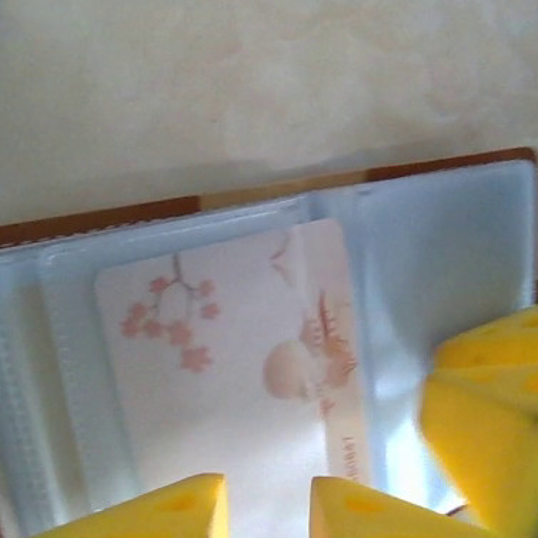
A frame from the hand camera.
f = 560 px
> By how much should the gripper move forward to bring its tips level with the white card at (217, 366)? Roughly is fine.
3 cm forward.
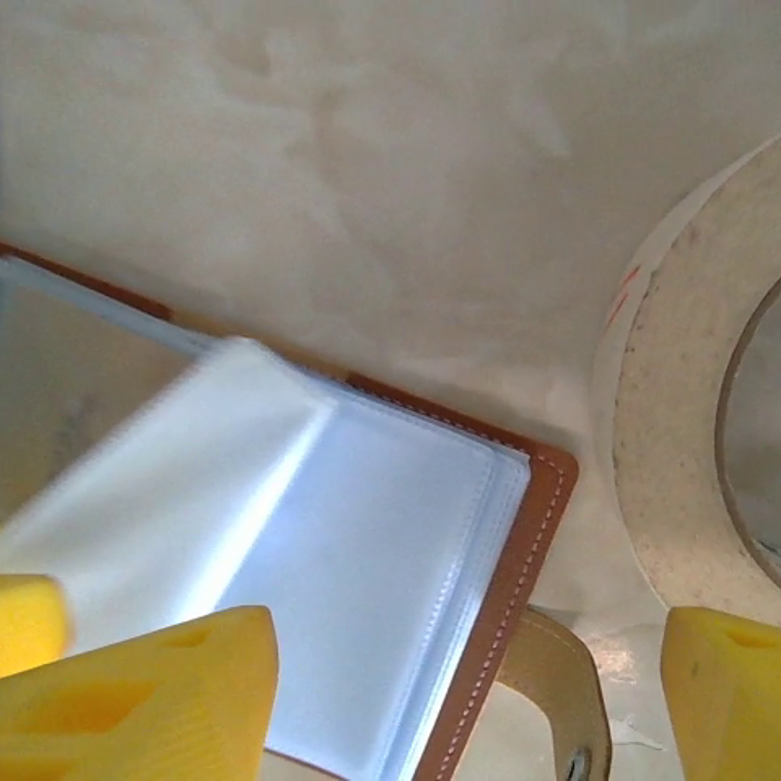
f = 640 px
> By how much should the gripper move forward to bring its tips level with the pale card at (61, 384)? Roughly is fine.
7 cm forward.
